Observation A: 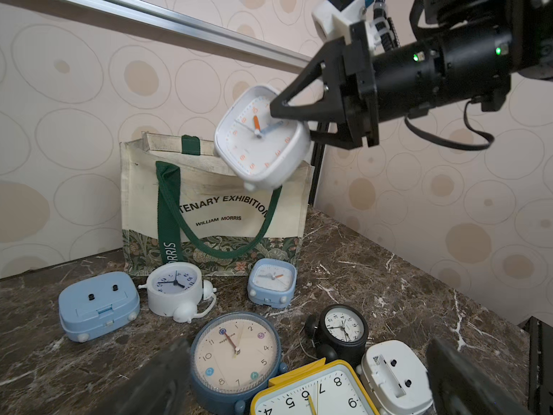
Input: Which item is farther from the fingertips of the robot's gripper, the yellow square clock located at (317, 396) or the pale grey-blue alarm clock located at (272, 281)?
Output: pale grey-blue alarm clock
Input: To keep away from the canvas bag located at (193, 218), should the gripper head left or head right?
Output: right
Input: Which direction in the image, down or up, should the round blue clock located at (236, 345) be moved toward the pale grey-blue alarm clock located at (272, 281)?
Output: up
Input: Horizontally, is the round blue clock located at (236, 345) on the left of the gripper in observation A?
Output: yes
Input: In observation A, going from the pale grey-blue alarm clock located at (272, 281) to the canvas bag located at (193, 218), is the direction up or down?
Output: up
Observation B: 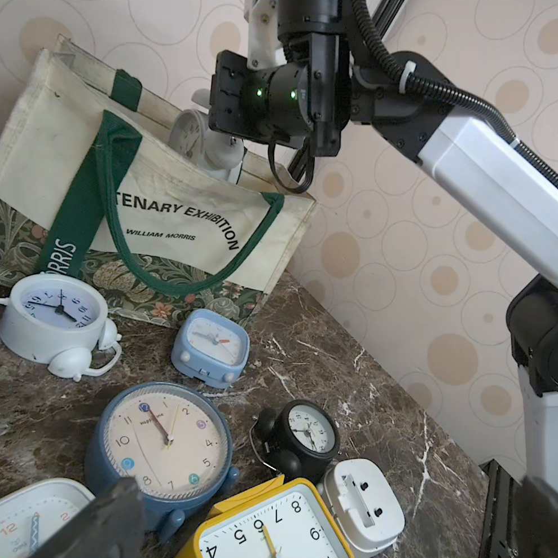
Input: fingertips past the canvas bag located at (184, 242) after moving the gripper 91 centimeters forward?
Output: yes
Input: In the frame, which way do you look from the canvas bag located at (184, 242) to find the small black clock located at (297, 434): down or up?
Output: down
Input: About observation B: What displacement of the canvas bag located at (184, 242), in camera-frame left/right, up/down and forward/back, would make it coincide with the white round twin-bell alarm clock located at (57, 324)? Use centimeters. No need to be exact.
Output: 10 left, 8 down, 8 back
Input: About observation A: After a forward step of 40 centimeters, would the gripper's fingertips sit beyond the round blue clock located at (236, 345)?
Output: yes
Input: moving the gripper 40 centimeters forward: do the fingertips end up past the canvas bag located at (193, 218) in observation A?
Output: yes
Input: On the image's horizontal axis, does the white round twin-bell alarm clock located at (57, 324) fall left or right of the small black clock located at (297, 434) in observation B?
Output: left
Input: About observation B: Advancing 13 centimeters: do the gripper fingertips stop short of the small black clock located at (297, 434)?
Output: yes
